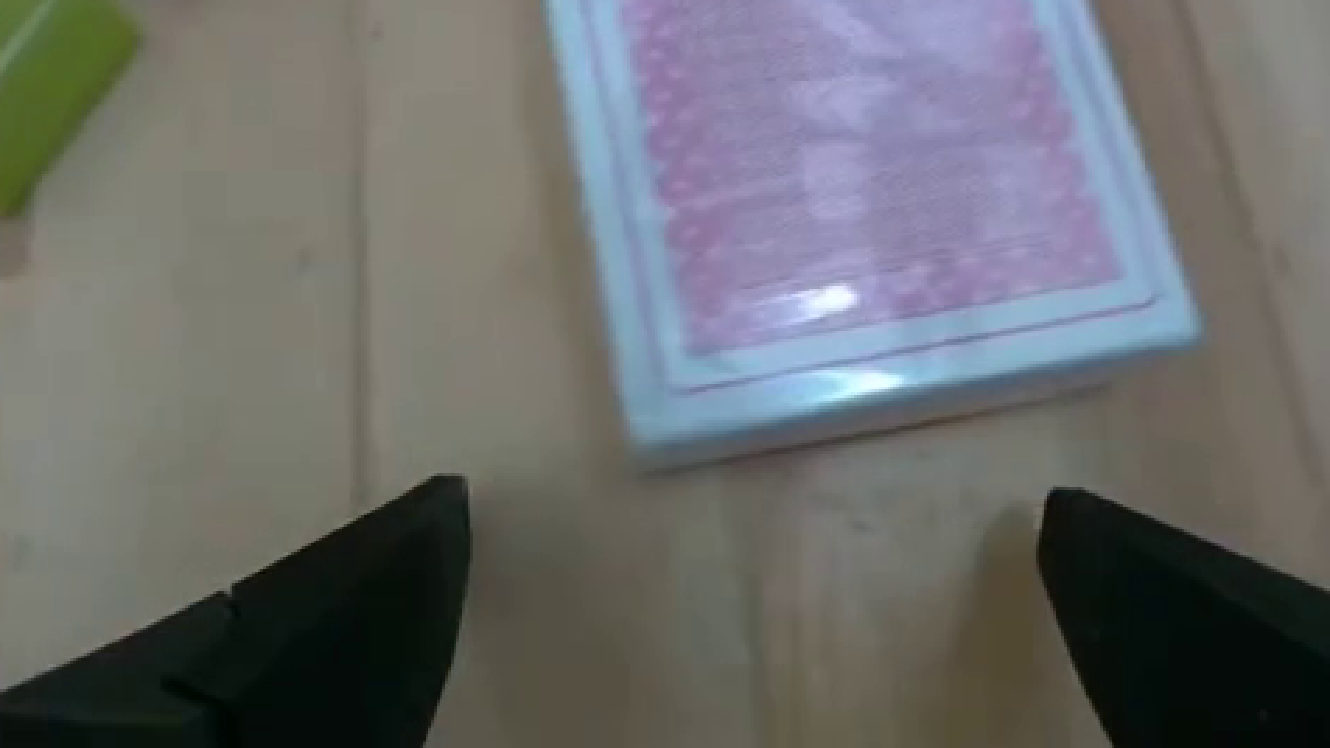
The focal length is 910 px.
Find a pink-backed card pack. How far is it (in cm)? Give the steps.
Pixel: (883, 245)
Endpoints: (579, 166), (1111, 69)
Span in the image = √((1111 - 579)² + (166 - 69)²) = 541 px
Actual span ≈ 6.2 cm
Distance = focal length × actual span / span in the image = 910 × 6.2 / 541 = 10.4 cm
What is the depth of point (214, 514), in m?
0.11
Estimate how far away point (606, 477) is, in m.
0.11
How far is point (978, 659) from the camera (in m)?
0.11
